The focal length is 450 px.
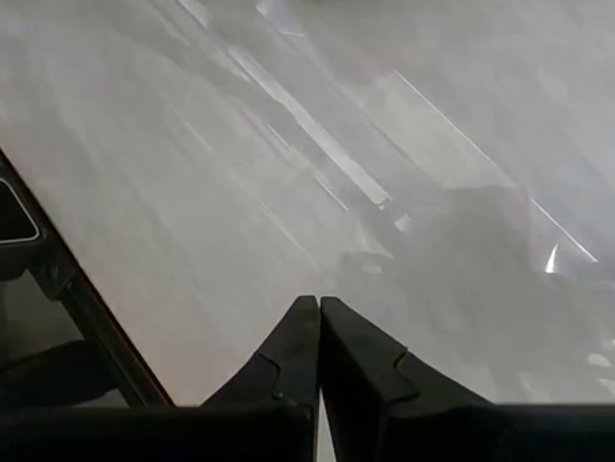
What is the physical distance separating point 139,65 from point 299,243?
111 millimetres

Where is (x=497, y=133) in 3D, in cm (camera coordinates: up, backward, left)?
(3.2, -14.9, -6.2)

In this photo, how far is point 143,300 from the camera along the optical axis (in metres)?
0.20

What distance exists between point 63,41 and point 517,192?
0.22 meters

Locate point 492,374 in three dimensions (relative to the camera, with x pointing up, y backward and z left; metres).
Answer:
(-0.048, -0.151, -0.062)

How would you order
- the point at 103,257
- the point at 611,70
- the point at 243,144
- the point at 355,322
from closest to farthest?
1. the point at 355,322
2. the point at 611,70
3. the point at 243,144
4. the point at 103,257

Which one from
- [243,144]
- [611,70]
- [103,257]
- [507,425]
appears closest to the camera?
[507,425]

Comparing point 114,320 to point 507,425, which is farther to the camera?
point 114,320

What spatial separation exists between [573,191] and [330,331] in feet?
0.34

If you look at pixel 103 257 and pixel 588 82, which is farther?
pixel 103 257

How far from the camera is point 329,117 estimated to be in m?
0.17

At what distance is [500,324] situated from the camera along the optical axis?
0.492ft

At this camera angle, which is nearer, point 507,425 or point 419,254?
point 507,425

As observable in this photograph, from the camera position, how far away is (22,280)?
8.58 inches

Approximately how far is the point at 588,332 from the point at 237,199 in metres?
0.13

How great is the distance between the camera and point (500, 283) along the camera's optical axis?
0.15 meters

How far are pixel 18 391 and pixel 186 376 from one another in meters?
0.99

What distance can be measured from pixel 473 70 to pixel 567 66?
0.089 feet

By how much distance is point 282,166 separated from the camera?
17.4 cm

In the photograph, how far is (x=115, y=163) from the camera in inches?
7.99

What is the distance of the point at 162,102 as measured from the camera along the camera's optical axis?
0.634 ft

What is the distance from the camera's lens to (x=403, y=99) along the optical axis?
0.16 metres

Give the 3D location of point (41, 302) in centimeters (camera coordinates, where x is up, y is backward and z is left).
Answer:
(-3.7, -22.0, 13.8)
